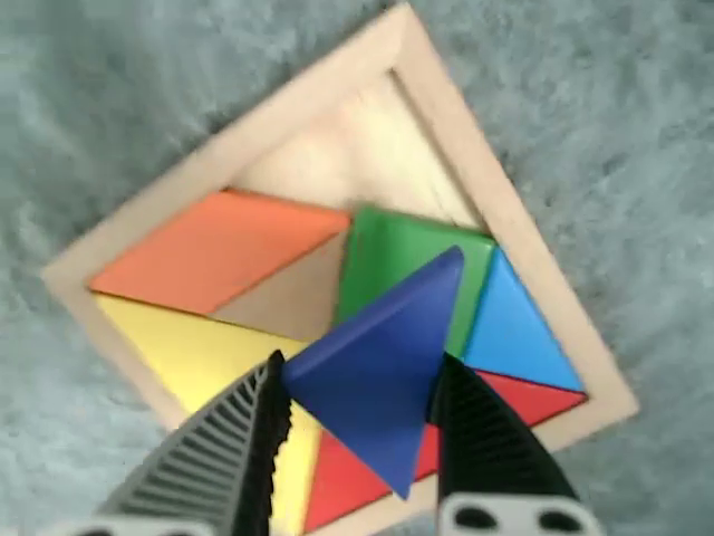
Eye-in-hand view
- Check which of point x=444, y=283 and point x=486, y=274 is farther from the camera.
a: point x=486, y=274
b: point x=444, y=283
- a
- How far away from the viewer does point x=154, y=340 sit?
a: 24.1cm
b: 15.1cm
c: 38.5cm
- b
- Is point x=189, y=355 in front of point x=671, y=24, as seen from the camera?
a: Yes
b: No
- b
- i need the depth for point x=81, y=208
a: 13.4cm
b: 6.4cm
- a
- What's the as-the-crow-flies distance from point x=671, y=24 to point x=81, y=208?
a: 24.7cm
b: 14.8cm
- b
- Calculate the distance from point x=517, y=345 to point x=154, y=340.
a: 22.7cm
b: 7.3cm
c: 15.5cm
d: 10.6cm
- d
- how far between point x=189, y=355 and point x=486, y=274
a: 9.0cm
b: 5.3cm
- a
